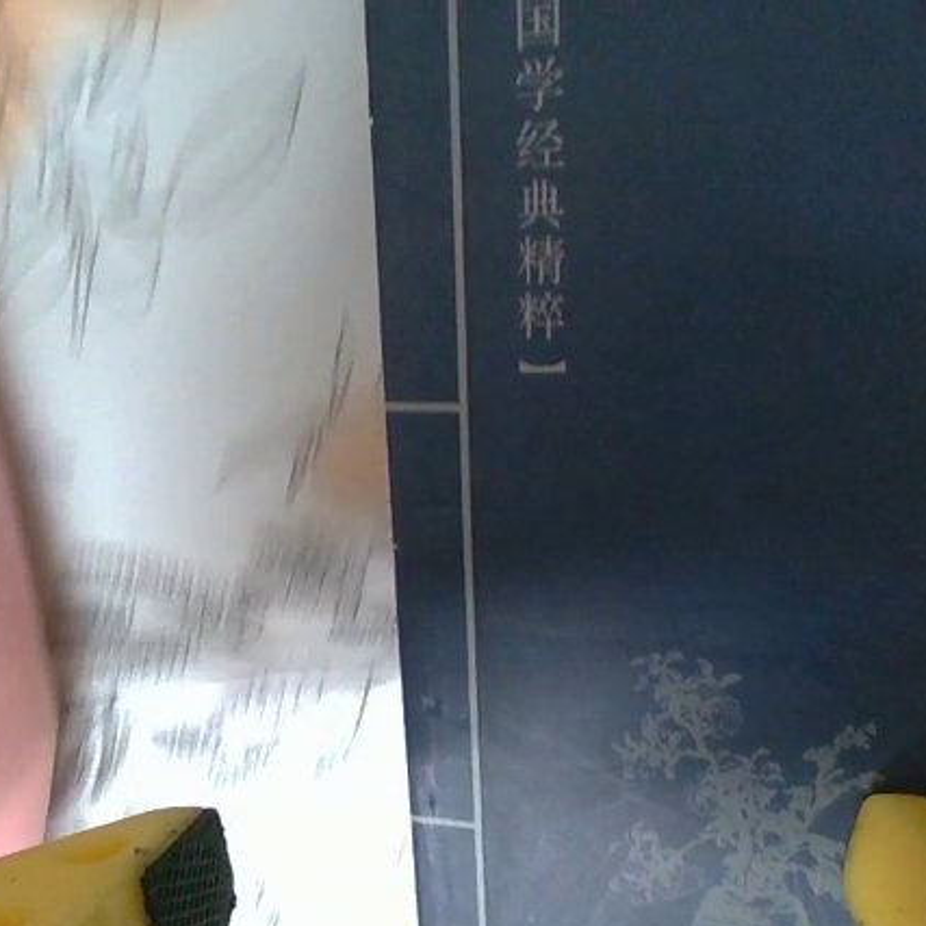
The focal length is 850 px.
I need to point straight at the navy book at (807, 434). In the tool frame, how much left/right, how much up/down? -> 1.0 in to the right, then 1.8 in up.
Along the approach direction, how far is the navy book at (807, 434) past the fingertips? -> 0.3 in.
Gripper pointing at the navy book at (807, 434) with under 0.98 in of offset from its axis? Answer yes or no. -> No.
